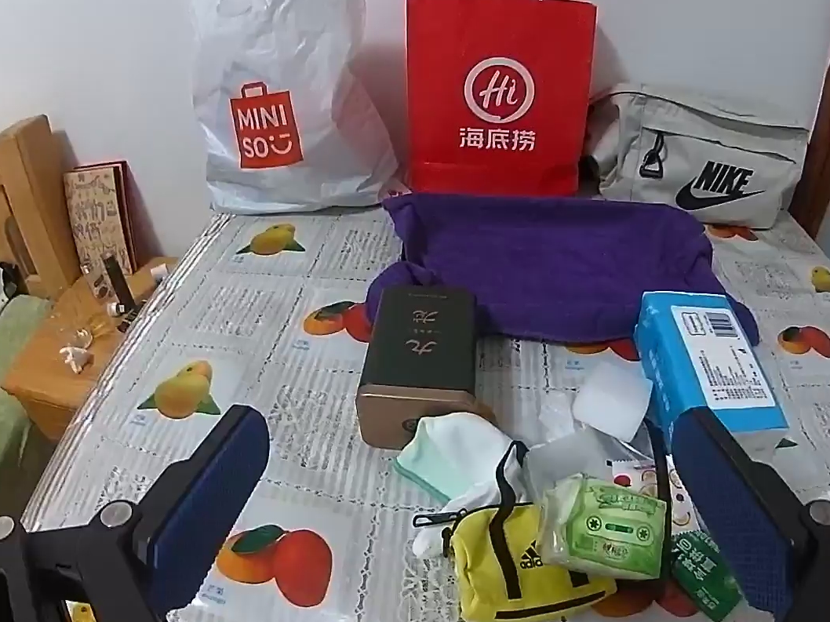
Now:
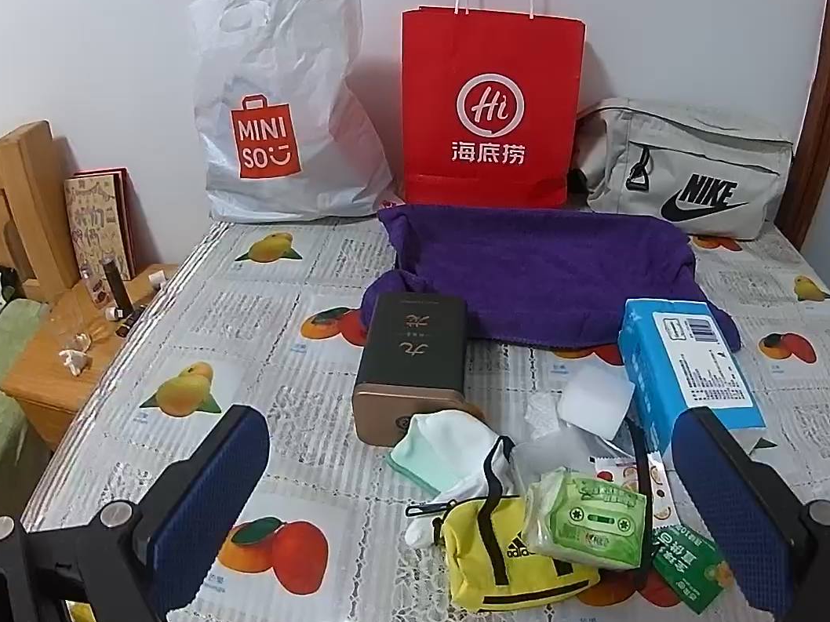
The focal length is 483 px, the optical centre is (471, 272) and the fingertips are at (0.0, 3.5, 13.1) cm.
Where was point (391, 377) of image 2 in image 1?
[398, 377]
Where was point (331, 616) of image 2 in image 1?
out of view
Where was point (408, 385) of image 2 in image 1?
[415, 386]
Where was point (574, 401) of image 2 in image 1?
[590, 401]
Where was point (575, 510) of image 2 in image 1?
[592, 519]
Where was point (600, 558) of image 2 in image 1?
[618, 570]
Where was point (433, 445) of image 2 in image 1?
[442, 450]
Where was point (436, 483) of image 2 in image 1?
[445, 489]
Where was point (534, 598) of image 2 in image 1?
[548, 610]
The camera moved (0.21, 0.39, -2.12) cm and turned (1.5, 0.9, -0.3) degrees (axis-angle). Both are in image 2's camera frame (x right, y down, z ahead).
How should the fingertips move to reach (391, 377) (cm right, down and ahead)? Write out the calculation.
In image 1: (398, 377)
Lens distortion: small
With the camera's turn undone = (398, 377) rotated by (-1.5, -0.9, 0.3) degrees = (389, 390)
Disparity in y = 390 - 377 = 13 px
Pixels from centre = 390 - 272 = 118 px
Depth = (focal length * move down - pixels from centre * move ahead) / disparity = (483 * 0.39 - 118 * (-2.12)) / 13 = (188.37 - (-250.16)) / 13 = 438.53 / 13 = 33.7 cm
Right of the camera: about -5.7 cm
Down from the camera: about 7.5 cm
From the fingertips = (right, down, depth) - fingertips = (-5.7, 7.5, 33.7) - (0.0, 3.5, 13.1) = (-5.7, 4.0, 20.6) cm
Would the fingertips close on that exact spot? no
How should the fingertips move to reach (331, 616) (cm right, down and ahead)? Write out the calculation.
In image 1: out of view, so can't triangulate
Depth: about 23.6 cm
Right of the camera: about -8.7 cm
Down from the camera: about 21.5 cm
From the fingertips = (right, down, depth) - fingertips = (-8.7, 21.5, 23.6) - (0.0, 3.5, 13.1) = (-8.7, 18.0, 10.5) cm
Would the fingertips close on that exact spot? no
